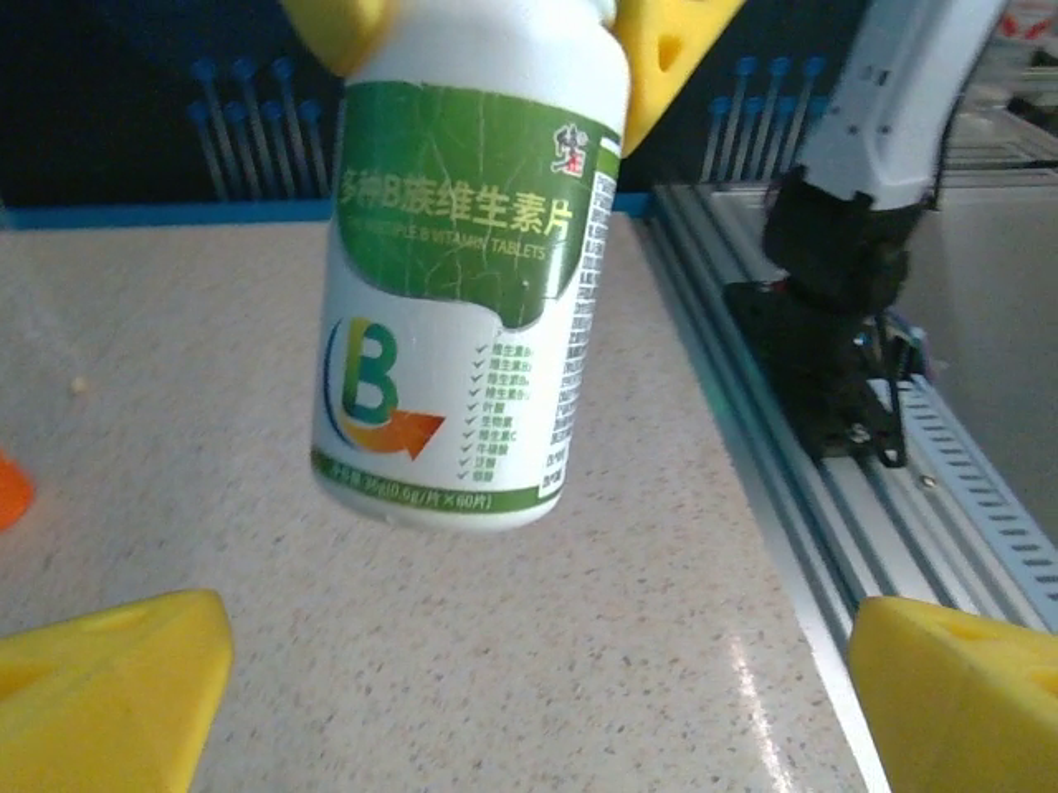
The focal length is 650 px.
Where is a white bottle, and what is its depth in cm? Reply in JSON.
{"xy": [480, 149], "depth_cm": 9.3}
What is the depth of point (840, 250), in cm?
39.4
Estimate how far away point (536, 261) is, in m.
0.099
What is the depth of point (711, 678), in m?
0.320
